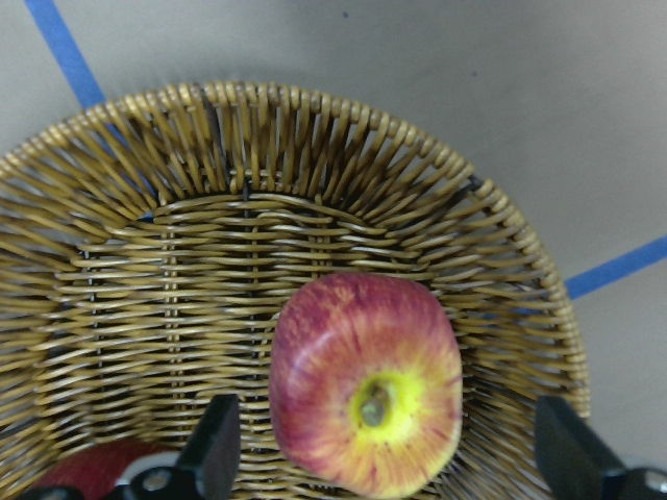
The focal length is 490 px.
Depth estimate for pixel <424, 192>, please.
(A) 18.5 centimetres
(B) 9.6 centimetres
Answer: A
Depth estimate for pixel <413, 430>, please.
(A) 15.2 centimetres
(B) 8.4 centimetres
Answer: A
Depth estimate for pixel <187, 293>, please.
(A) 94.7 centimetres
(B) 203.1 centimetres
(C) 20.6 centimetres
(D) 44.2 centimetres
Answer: C
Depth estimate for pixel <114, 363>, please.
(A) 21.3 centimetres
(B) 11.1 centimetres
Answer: A
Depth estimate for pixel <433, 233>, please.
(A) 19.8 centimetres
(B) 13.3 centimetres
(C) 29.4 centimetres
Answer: A
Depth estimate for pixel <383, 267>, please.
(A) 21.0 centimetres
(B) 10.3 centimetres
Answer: A
